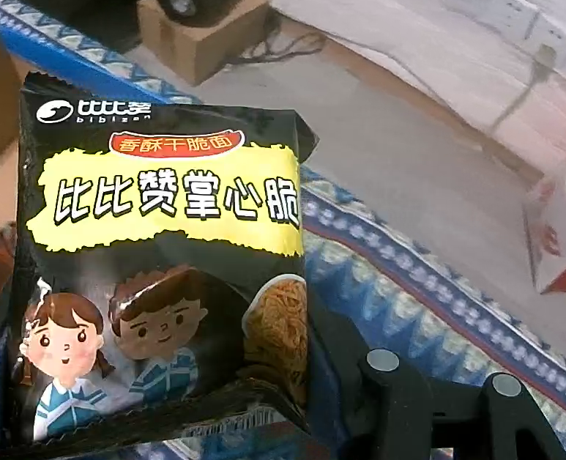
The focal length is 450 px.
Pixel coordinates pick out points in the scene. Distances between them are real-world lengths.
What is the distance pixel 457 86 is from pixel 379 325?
0.669 metres

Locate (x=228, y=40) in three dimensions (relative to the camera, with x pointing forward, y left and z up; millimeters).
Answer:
(824, 97, 367)

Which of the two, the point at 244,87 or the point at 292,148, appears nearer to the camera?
the point at 292,148

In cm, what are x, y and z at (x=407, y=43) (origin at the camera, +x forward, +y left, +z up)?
(80.8, -26.0, 34.4)

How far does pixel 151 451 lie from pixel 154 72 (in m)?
0.773

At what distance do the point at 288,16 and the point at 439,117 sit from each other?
1.287ft

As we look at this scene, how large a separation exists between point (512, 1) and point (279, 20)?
518mm

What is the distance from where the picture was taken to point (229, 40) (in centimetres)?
82.9

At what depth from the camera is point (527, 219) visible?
800 millimetres

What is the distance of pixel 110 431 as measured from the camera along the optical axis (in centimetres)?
7.1

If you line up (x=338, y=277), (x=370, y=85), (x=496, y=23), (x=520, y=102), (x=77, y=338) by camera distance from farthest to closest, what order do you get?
(x=370, y=85)
(x=520, y=102)
(x=496, y=23)
(x=338, y=277)
(x=77, y=338)

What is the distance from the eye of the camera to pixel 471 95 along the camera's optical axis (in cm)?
81.0

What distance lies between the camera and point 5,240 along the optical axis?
0.681 feet

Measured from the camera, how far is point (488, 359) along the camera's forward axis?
1.022 ft

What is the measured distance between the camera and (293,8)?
2.903 ft

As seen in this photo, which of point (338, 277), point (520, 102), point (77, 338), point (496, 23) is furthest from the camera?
point (520, 102)

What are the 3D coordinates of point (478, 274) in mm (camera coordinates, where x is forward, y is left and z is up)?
(773, -362, -90)

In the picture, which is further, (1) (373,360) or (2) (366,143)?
(2) (366,143)

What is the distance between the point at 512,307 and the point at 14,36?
0.846 metres

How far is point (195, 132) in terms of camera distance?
0.096 metres

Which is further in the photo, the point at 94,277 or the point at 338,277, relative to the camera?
the point at 338,277

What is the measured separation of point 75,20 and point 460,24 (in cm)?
69.6

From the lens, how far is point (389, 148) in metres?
0.848
